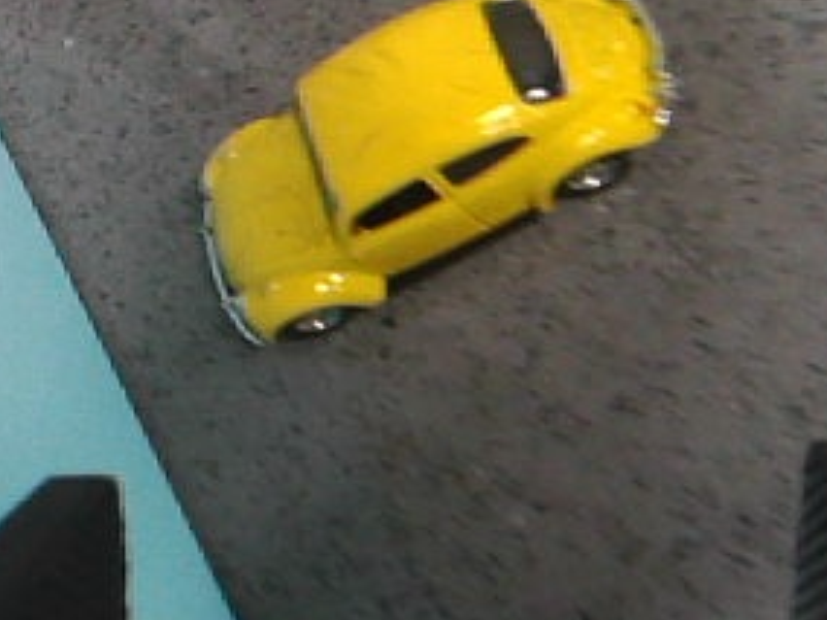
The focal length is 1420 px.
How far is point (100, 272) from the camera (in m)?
0.350
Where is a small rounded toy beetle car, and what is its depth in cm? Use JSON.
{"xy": [493, 103], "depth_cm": 28.0}
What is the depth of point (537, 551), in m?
0.287
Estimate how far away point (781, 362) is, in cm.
27.9
